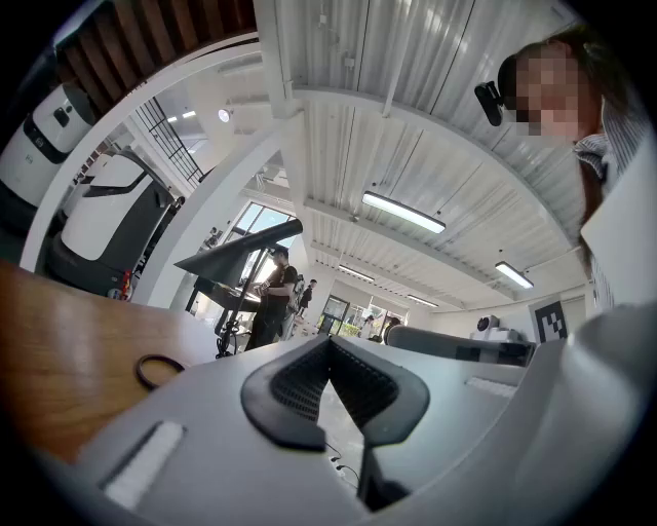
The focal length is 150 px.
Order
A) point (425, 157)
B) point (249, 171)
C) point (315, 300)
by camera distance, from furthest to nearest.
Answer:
point (315, 300)
point (425, 157)
point (249, 171)

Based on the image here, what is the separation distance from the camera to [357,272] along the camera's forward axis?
185.44 inches

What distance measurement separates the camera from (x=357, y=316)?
192.13 inches

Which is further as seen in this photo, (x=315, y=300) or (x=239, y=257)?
(x=315, y=300)

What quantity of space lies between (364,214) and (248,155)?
83.45 inches

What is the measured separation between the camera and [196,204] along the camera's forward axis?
90.2 centimetres

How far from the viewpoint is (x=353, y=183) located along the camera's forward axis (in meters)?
2.196

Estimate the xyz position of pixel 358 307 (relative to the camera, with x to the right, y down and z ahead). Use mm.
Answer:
(1016, 1520, 4979)

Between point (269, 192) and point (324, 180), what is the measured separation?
18.455ft

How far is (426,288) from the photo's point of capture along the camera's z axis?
4302mm

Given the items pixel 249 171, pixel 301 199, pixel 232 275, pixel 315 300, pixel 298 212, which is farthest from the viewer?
pixel 315 300

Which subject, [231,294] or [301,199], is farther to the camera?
[301,199]

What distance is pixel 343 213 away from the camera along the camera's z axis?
2837mm

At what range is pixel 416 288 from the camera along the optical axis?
4309 mm

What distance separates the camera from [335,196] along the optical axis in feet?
8.601

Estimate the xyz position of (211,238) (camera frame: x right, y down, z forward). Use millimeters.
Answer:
(-4663, -931, 5353)

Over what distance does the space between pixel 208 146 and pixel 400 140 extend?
8041mm

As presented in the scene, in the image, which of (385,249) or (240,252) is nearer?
(240,252)

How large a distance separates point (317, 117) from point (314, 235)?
2976mm

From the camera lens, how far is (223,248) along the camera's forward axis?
30.7 centimetres

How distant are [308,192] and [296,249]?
2773mm

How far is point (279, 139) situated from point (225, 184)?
0.796 meters

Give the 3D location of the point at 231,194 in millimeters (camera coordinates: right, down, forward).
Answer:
(-809, -565, 1118)
